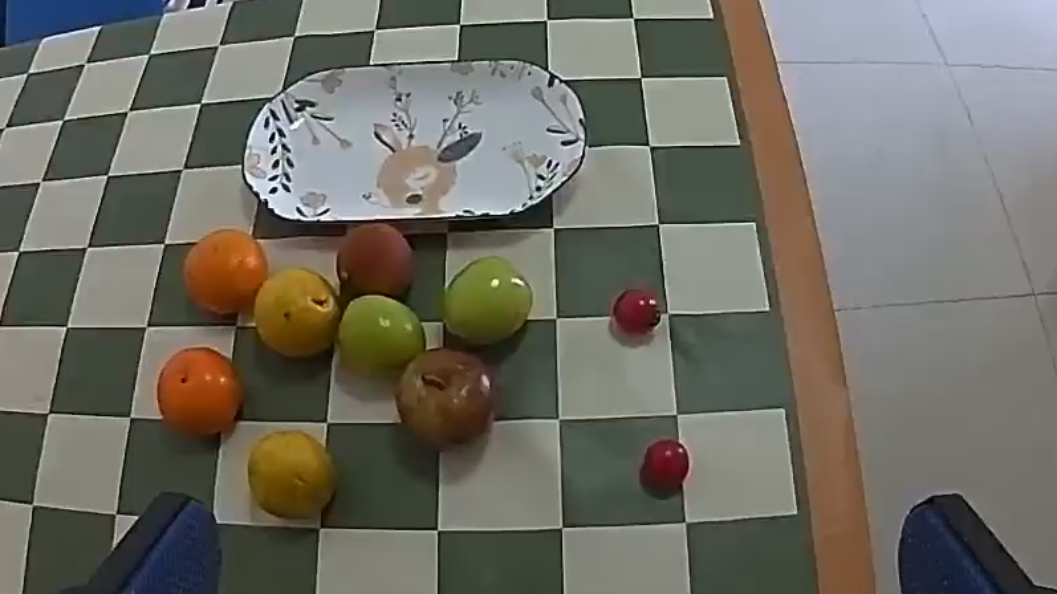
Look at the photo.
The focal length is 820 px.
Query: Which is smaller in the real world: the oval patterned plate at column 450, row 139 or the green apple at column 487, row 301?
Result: The green apple.
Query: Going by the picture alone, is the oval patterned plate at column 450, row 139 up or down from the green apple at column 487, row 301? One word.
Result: Up.
